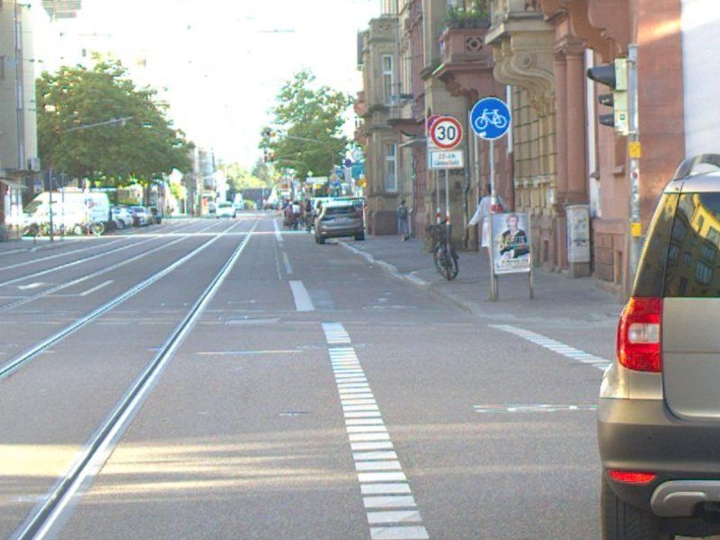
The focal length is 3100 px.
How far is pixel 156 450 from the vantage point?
755 inches

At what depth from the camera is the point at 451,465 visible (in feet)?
56.8

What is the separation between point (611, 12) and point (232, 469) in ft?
95.3

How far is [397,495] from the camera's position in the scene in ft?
51.6

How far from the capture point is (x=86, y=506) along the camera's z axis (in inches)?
620

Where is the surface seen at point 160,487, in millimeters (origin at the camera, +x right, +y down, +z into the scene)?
(-1056, 1149, 16483)

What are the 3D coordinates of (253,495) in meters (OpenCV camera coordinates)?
(-0.55, 1.15, 15.99)

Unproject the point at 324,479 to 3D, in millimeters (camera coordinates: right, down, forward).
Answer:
(-189, 1116, 16643)

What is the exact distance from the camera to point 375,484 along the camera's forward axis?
16.3 meters

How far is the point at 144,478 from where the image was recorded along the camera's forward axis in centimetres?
1722

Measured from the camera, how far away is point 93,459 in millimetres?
18724

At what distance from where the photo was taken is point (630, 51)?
4598 cm

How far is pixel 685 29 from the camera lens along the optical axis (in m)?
41.9
